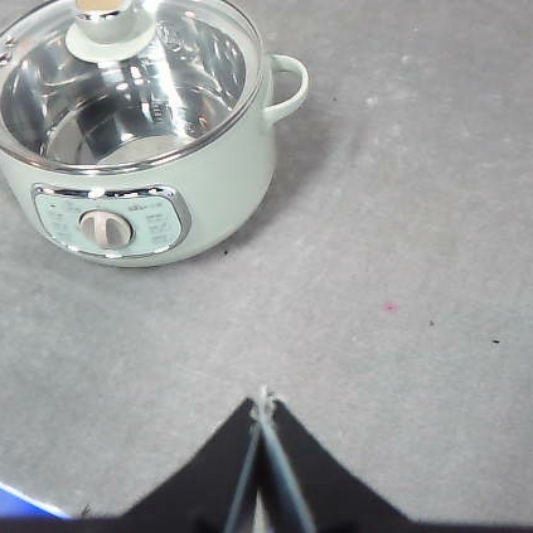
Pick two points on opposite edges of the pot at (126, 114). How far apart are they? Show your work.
Physical span ≈ 23.8 cm
Edge pixels: (18, 199), (258, 35)
Span in the image = sqrt((258 - 18)^2 + (199 - 35)^2) = 291 px
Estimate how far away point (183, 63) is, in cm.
53.9
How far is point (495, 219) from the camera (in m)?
0.534
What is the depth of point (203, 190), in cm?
44.8
